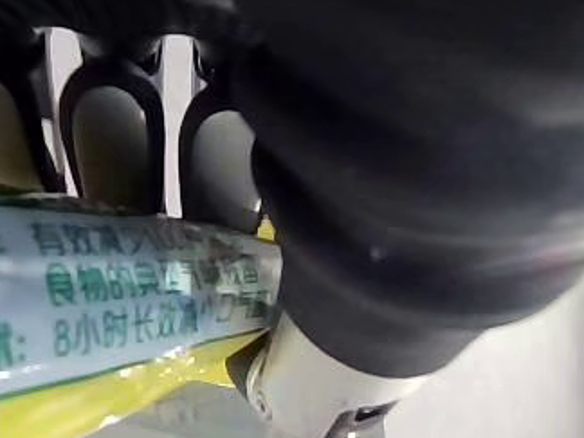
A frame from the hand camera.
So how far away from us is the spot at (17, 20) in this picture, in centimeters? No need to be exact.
8cm, roughly.
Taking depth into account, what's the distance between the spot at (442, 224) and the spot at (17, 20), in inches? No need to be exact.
My estimate is 3in.
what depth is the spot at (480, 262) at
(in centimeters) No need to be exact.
Looks like 7cm.
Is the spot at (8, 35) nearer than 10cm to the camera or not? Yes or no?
Yes.
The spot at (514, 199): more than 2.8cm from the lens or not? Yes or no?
Yes.
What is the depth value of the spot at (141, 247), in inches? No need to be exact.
Maybe 3in.
